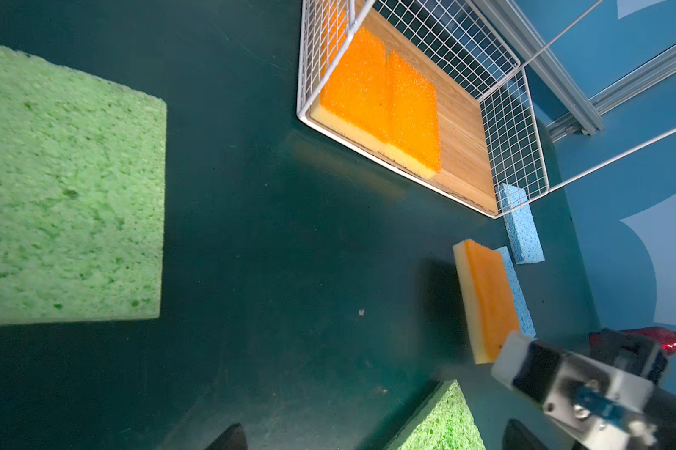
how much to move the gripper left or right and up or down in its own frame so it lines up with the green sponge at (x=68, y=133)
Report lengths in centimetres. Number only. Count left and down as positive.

(+14.0, -8.1)

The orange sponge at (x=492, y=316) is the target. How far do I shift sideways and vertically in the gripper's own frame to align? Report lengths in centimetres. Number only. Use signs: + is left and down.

(-11.5, +7.5)

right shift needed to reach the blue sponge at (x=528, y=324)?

Yes

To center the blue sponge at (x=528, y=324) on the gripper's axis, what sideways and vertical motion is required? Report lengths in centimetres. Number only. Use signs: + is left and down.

(-20.4, +14.0)

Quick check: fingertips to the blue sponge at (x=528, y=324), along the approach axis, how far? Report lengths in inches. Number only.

9.4

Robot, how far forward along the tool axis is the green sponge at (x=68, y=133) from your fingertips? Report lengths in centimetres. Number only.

8.5

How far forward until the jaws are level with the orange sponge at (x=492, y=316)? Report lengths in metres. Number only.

0.163

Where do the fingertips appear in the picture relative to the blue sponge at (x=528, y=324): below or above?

Below

